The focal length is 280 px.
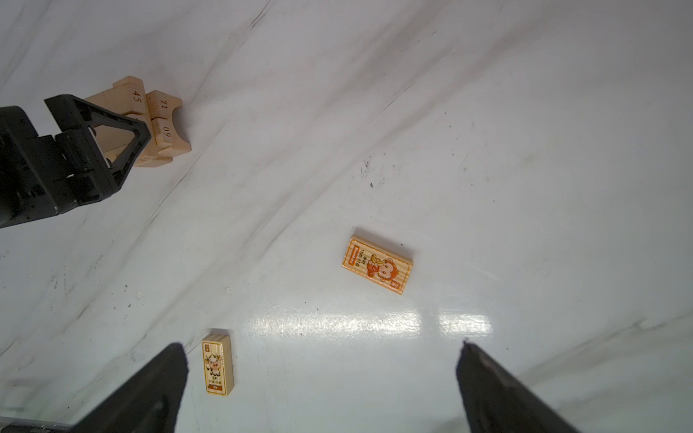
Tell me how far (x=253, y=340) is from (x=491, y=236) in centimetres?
26.6

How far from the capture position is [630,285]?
23.7 centimetres

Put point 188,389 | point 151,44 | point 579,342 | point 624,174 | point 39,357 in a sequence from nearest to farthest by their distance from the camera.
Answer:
point 624,174
point 579,342
point 151,44
point 188,389
point 39,357

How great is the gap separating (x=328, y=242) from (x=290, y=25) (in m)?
0.207

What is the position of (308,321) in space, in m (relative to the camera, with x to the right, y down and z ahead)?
(-0.042, 0.103, 0.299)

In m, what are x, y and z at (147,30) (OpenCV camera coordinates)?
(-0.237, -0.207, 0.300)

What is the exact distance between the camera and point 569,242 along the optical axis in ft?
0.791

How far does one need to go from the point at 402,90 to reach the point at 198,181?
23.9 cm

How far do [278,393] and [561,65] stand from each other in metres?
0.392

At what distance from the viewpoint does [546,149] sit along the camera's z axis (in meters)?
0.237

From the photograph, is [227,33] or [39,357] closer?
[227,33]

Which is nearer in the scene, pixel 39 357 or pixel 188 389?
pixel 188 389

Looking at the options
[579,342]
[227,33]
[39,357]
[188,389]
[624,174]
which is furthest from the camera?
[39,357]

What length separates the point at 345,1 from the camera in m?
0.253

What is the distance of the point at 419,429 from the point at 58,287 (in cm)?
51.3

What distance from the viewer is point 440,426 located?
281 millimetres

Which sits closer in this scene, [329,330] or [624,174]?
[624,174]

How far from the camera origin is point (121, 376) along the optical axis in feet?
1.212

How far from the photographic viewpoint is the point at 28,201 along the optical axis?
0.544 ft

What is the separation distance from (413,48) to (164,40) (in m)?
0.281

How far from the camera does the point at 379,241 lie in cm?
27.3

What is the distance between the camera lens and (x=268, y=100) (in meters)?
0.280

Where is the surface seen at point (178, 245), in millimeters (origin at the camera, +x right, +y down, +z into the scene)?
(-206, 32, 325)
